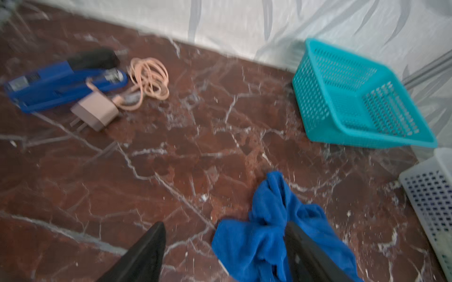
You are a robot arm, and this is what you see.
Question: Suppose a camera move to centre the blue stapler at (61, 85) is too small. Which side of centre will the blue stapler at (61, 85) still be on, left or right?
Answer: Left

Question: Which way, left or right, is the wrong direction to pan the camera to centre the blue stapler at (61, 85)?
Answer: Right

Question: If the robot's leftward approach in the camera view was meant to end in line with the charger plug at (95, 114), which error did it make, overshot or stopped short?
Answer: Stopped short

